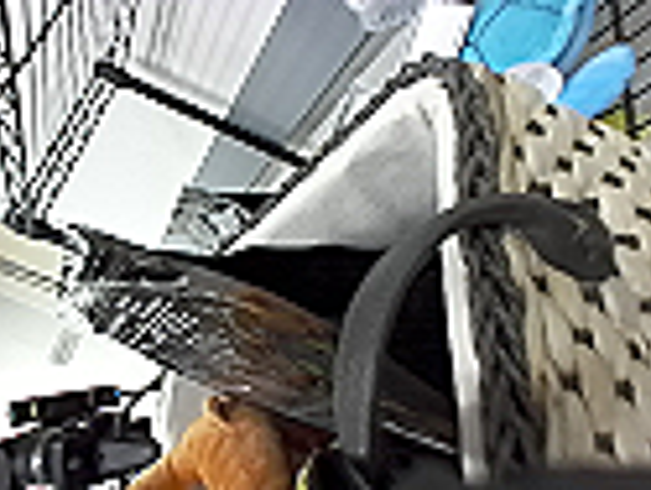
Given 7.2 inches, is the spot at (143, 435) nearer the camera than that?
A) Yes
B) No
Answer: B)
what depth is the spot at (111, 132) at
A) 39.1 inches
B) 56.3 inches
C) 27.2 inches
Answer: A)
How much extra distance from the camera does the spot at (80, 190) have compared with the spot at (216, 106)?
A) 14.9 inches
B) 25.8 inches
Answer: A)
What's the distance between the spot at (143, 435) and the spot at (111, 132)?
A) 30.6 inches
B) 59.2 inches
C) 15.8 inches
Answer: A)
